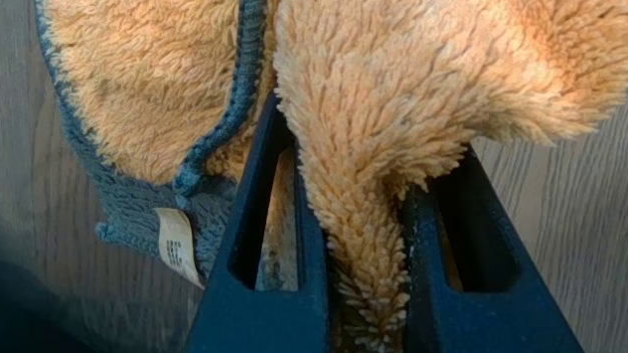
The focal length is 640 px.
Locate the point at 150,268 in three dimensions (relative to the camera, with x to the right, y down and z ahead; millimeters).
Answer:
(-134, 75, 529)

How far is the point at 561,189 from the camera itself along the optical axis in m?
0.482

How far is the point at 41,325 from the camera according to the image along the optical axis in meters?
0.537

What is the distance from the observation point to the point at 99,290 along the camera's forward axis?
0.538 meters

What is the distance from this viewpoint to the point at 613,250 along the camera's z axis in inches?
19.78

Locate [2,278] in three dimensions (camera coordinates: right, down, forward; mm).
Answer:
(-262, 85, 539)

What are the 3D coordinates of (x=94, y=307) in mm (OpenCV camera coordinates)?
(-185, 109, 545)

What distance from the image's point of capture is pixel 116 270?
0.530 meters

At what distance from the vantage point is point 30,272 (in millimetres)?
536

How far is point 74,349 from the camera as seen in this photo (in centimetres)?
53.9

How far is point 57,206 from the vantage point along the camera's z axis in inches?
20.13

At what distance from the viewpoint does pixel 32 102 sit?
1.571 feet
